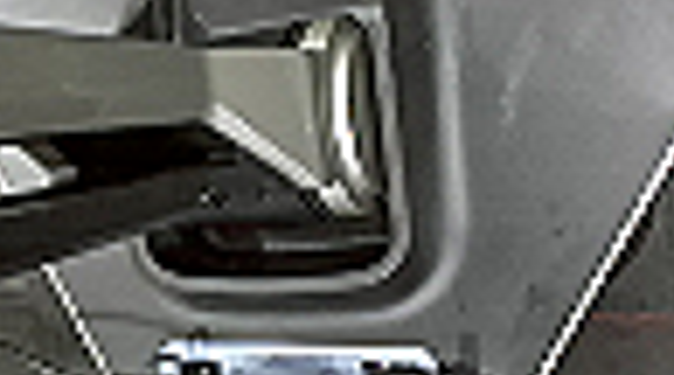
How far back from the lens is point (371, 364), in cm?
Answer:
Roughly 42.7 cm.
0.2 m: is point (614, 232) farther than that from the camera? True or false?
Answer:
True.
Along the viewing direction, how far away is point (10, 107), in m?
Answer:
Roughly 0.215 m.
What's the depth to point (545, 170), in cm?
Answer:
Close to 38.0 cm.
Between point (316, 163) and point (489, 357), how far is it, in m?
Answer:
Somewhere around 0.175 m.
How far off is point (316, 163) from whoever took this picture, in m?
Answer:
Close to 0.353 m.
